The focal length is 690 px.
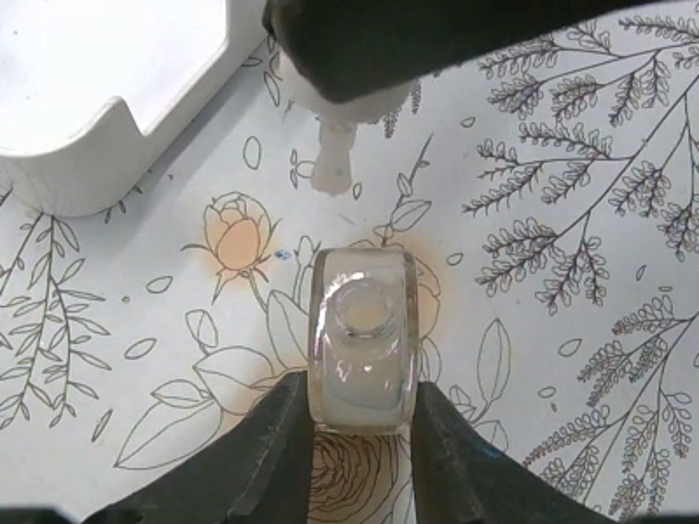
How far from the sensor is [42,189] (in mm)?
143

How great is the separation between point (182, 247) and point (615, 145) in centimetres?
11.7

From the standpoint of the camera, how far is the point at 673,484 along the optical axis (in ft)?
0.542

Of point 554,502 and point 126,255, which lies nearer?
point 554,502

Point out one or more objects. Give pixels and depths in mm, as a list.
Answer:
- brush stem (329,165): 173 mm

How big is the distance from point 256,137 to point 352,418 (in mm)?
78

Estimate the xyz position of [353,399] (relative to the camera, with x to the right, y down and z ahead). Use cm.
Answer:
(0.1, 2.6, 13.0)

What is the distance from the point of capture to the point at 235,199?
0.552ft

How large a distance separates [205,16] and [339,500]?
0.403 feet

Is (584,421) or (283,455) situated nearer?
(283,455)

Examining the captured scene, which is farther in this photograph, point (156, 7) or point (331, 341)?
point (156, 7)

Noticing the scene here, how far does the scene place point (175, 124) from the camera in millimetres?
163

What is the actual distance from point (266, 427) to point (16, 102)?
0.347 ft

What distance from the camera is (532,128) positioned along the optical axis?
0.184 meters

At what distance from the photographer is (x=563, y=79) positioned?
7.45 inches

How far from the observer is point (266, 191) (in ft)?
0.557

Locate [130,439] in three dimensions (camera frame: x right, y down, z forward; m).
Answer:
(-0.049, 0.040, 0.151)

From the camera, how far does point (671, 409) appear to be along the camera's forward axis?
0.170 metres
